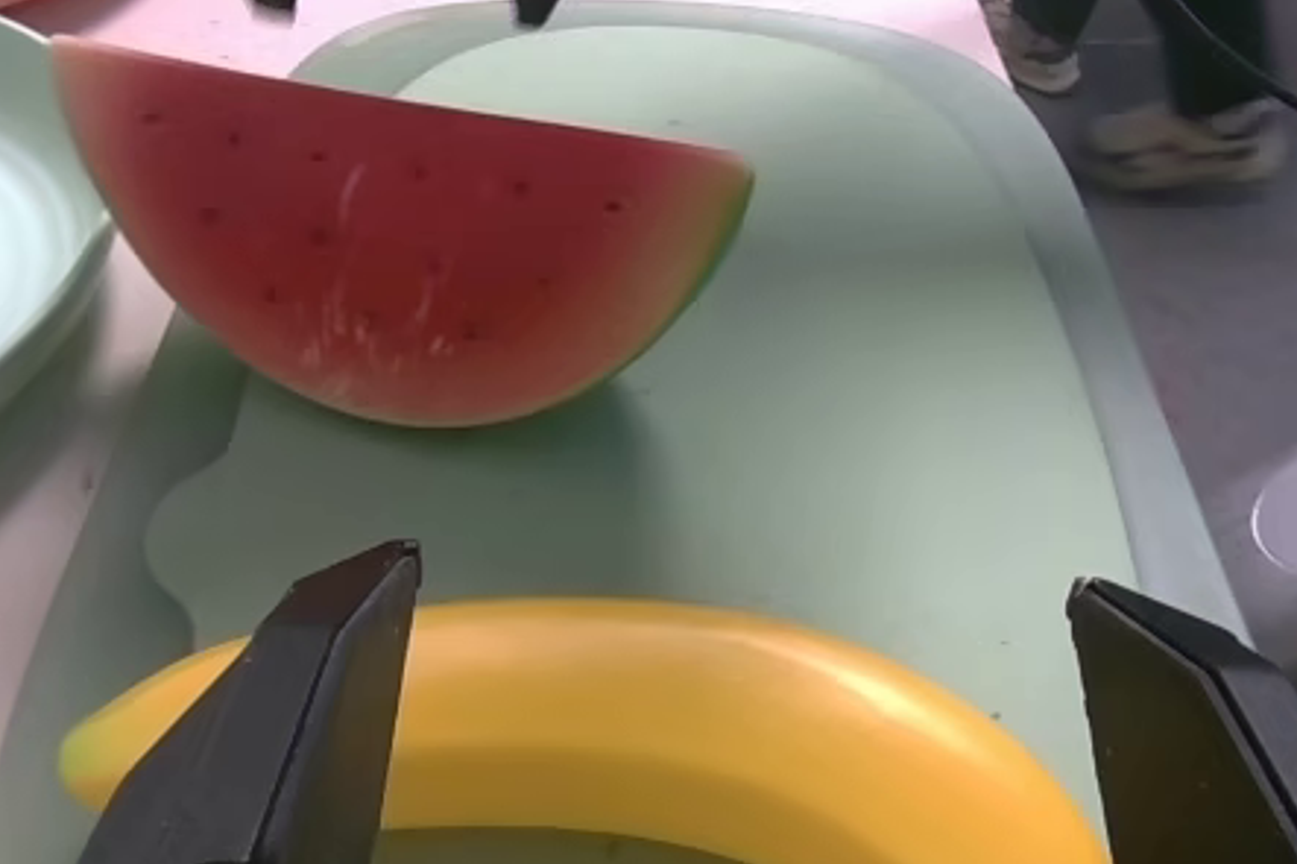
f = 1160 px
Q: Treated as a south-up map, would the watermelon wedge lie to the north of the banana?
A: no
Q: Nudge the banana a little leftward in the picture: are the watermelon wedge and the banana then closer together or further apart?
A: closer together
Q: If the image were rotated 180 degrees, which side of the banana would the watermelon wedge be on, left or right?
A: right
